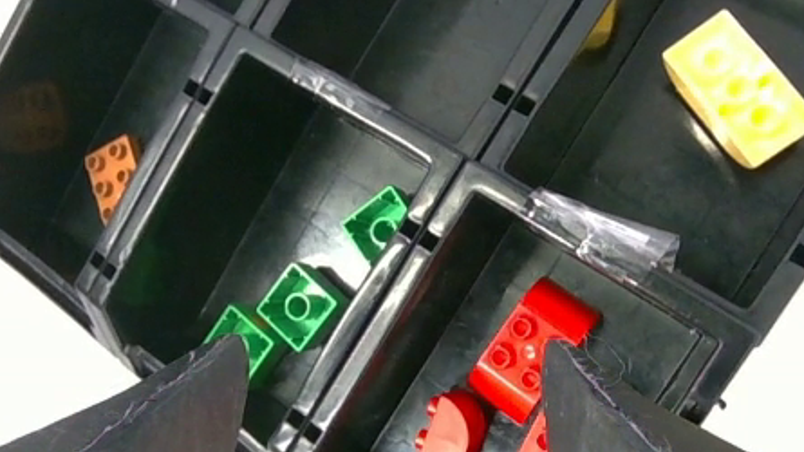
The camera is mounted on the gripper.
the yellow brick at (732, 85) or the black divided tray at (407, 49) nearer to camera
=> the yellow brick
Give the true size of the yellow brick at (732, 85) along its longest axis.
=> 63 millimeters
